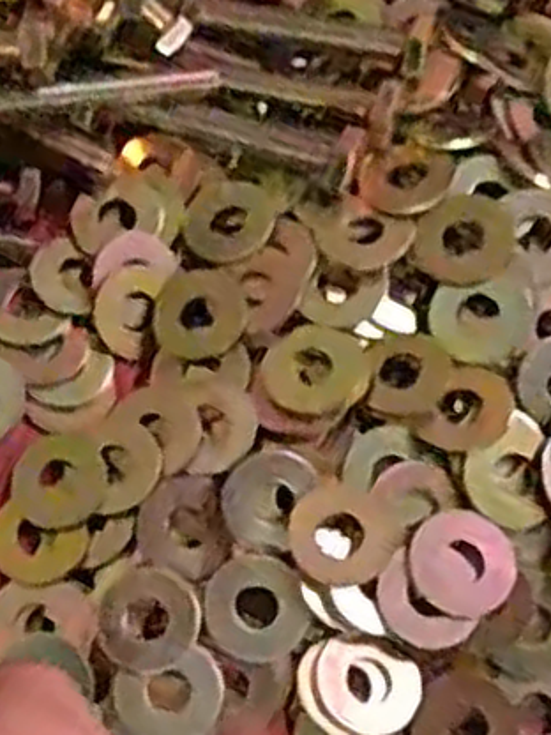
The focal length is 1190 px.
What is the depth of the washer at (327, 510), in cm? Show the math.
Opposite edges: (287, 533), (403, 533)
True size ≈ 2.7 cm
Size in pixels = 403 - 287 = 116 px
Depth = focal length * true size / size in pixels = 1190 * 2.7 / 116 = 27.7 cm
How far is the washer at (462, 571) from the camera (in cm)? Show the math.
Opposite edges: (463, 509), (464, 619)
True size ≈ 2.6 cm
Size in pixels = sqrt((464 - 463)^2 + (619 - 509)^2) = 110 px
Depth = focal length * true size / size in pixels = 1190 * 2.6 / 110 = 28.1 cm
